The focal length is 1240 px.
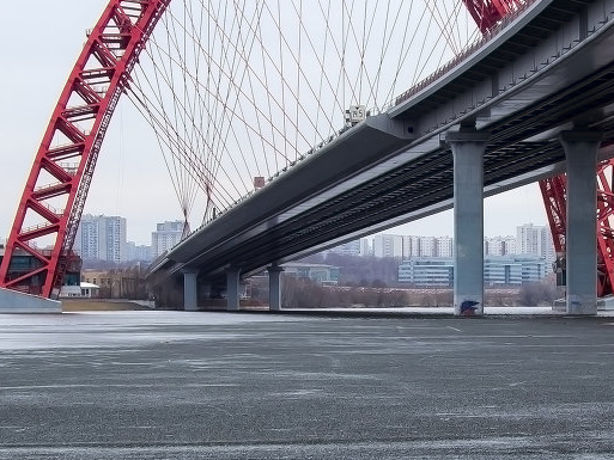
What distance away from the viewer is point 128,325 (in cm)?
5003

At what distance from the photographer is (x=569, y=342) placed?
26719 mm

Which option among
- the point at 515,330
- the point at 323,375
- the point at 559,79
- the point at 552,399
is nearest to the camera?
the point at 552,399

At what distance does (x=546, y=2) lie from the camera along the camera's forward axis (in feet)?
147

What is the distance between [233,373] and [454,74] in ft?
134

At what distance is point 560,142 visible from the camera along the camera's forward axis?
66.8 m

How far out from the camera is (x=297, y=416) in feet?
37.0

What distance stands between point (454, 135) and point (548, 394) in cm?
4946

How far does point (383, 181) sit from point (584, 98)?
22624 millimetres

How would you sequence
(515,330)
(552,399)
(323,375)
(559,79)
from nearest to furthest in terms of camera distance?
(552,399) < (323,375) < (515,330) < (559,79)

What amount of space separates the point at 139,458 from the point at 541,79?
147 feet

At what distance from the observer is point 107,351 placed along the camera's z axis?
82.6 ft

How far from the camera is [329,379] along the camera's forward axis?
16.2m

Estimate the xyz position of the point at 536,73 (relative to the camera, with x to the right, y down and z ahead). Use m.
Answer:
(9.35, -6.36, 50.55)

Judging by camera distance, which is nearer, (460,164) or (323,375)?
(323,375)

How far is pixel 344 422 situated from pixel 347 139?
5524 centimetres

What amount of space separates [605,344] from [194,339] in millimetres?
11120

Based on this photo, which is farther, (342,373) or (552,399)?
(342,373)

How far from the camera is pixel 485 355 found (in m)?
21.8

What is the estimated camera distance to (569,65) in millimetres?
48698

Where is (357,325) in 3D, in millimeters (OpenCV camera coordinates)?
(1861, 3545, 45640)

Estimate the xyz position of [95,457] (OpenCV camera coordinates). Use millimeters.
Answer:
(-1472, 1582, 8589)

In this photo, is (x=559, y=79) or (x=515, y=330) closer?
(x=515, y=330)
